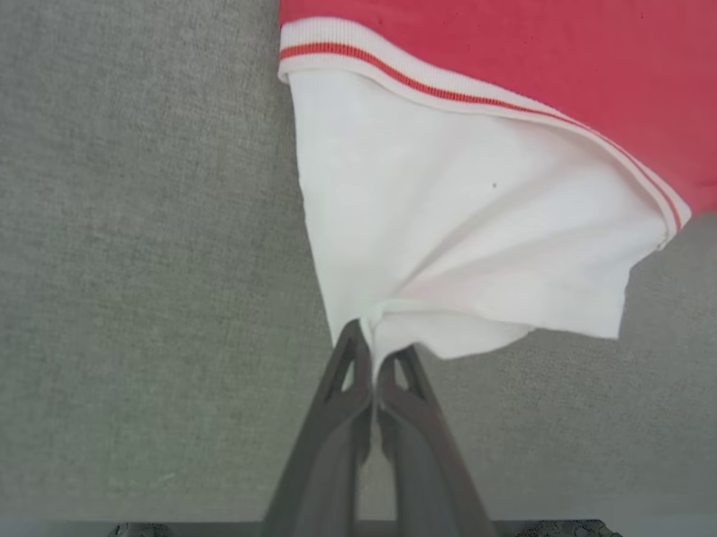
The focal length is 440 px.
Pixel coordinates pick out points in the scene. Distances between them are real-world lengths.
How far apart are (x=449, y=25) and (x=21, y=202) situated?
6.14 inches

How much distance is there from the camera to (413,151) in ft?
0.49

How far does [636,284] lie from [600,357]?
0.127ft

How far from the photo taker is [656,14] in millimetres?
186

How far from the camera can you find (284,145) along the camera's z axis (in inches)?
6.18

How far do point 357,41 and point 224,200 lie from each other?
0.07m

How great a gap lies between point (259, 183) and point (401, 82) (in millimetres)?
60

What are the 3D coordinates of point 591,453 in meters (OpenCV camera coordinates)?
(0.107, 0.086, 0.198)

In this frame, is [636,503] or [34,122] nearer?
[34,122]

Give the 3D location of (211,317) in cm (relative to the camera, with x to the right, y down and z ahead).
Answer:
(-5.1, 1.7, 15.5)

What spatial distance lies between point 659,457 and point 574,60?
0.633ft

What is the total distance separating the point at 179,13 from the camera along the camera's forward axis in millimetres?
148

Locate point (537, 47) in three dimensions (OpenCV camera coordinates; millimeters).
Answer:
(71, -88, 169)

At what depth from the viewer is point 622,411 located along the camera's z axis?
201 mm

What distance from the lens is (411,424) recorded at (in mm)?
72

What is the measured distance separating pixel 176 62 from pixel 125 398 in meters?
0.11

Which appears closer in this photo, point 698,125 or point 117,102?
point 117,102

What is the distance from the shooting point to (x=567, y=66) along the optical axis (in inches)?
6.83

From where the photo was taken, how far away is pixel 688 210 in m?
0.19

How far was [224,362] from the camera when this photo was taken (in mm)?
157

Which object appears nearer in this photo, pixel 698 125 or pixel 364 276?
pixel 364 276
